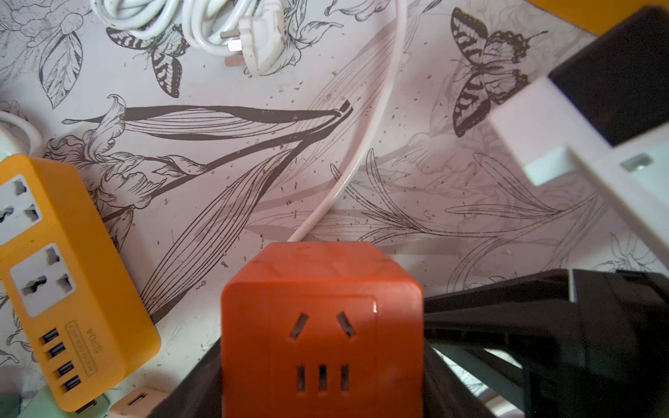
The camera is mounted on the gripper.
[request] what depth is the orange cube located at (322, 326) at
Use cm. Digits only.
[reply] 6.6
[request] What's the camera depth reading for the spot at (276, 303)? Use cm. Digits only.
[reply] 6.6
[request] Depth estimate for the spot at (334, 25), please. Use cm. Digits only.
[reply] 18.1
[request] I'd like to know the distance between the spot at (70, 153) and the spot at (489, 98). Use cm. Digits only.
[reply] 32.9
